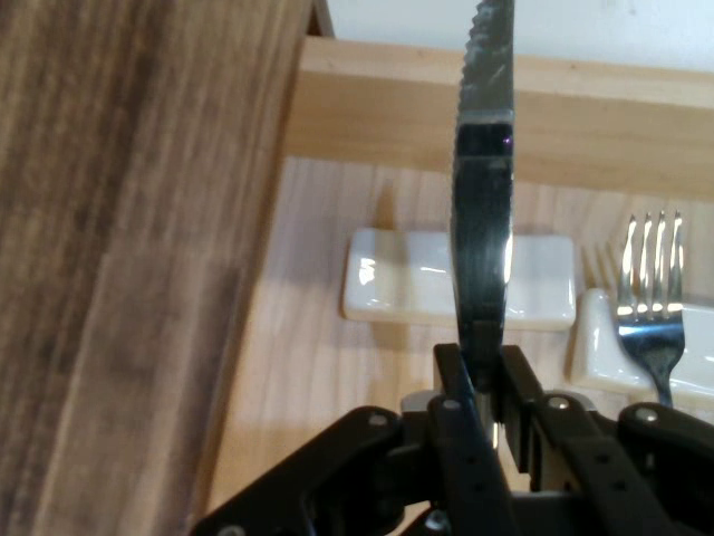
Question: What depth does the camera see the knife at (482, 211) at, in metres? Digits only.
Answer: 0.145

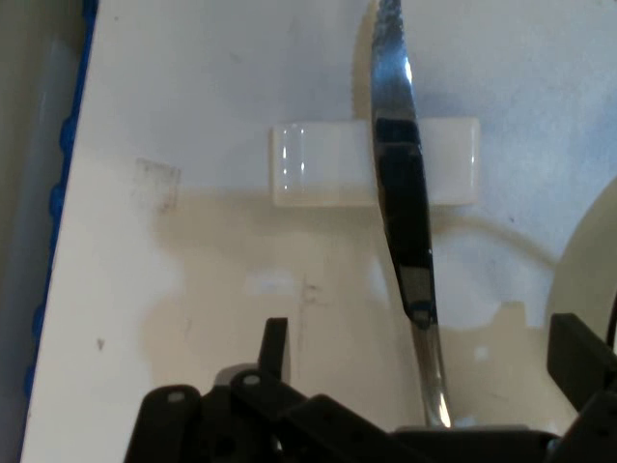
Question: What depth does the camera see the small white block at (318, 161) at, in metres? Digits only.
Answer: 0.215

